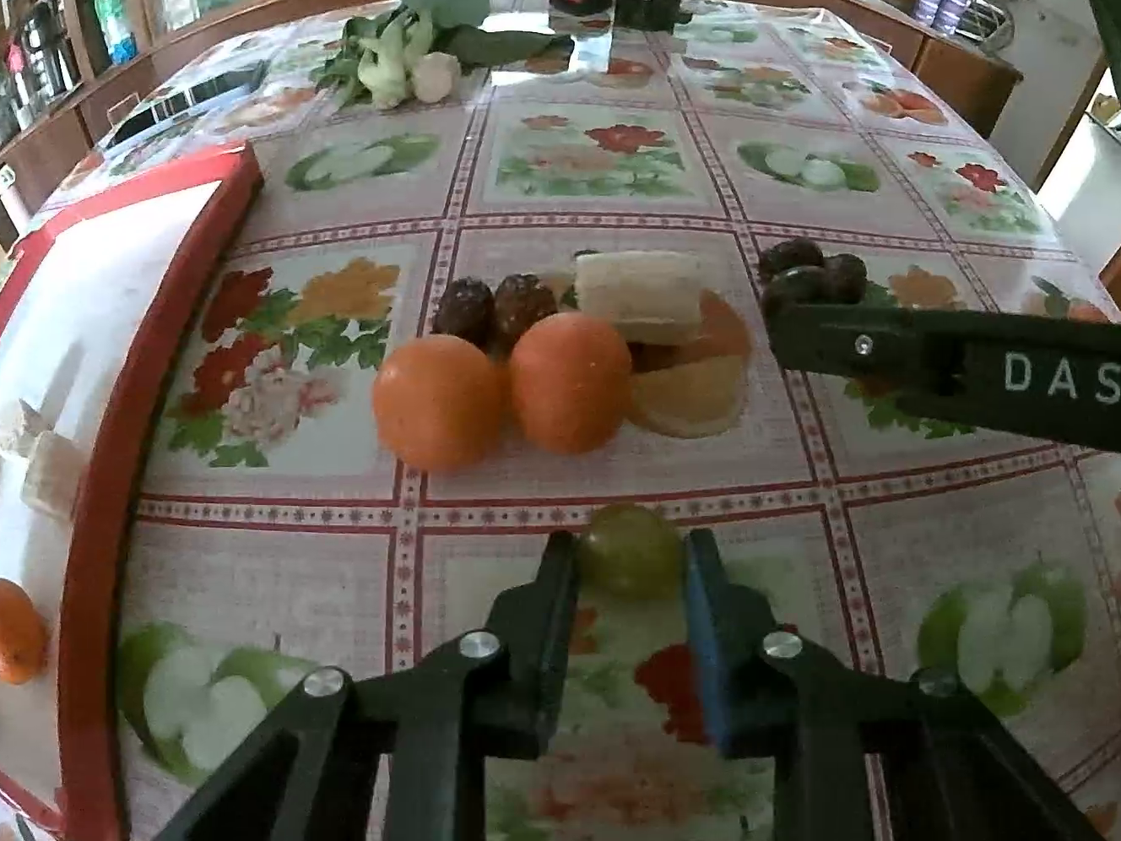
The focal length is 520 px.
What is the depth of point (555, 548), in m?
0.112
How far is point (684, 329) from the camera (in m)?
0.156
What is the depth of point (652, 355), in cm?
16.7
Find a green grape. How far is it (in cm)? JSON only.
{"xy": [628, 547], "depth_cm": 11.7}
